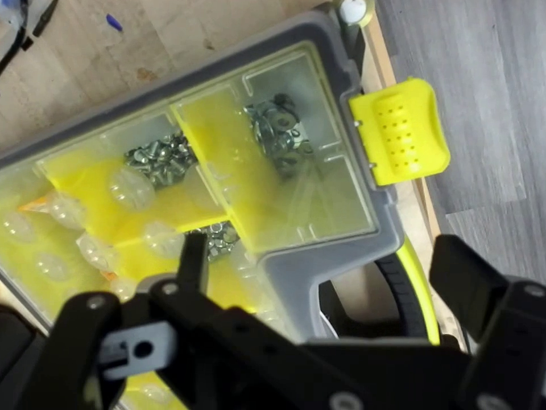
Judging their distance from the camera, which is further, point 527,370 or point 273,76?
point 273,76

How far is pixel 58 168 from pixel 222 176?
109 millimetres

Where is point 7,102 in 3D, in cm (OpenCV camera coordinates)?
(-23.9, -9.2, 36.1)

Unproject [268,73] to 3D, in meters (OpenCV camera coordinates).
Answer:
(-0.003, -0.062, 0.198)

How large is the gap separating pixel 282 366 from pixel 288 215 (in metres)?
0.165

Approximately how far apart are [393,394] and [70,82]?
0.346 m

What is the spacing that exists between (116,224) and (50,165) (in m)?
0.056

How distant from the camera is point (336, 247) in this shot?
0.246 metres

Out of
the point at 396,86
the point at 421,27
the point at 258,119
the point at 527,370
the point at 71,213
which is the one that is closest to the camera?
the point at 527,370

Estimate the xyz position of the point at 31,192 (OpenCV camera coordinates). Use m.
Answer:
(-0.165, -0.009, 0.274)

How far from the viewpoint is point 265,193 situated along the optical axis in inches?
9.43

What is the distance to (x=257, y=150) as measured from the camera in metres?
0.226

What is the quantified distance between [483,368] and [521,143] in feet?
4.595

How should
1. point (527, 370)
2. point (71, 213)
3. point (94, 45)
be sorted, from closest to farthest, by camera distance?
point (527, 370) < point (71, 213) < point (94, 45)

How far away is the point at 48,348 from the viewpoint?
0.088 metres

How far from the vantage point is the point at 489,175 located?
1.356 metres

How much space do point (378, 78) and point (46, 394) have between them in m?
0.273

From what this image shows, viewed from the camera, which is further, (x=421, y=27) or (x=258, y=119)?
(x=421, y=27)

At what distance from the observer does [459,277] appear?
14.6 centimetres

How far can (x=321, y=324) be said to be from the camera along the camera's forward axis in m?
0.291

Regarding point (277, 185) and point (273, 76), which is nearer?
point (273, 76)

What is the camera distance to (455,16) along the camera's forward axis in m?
1.119

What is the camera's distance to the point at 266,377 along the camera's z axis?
7.7 cm
